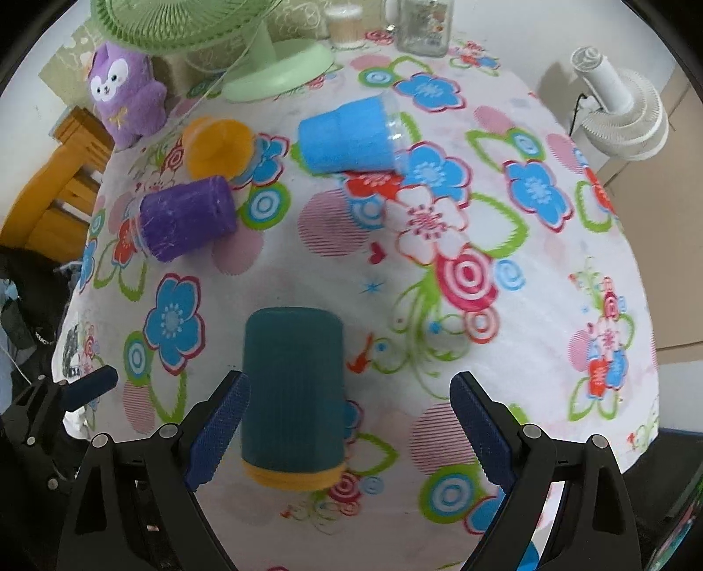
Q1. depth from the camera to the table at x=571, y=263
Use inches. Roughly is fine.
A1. 7

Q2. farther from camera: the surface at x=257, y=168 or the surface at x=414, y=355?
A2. surface at x=257, y=168

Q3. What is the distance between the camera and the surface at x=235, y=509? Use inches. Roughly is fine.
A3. 7

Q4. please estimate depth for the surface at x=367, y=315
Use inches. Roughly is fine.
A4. 8

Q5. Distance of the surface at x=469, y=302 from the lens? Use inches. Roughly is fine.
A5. 8

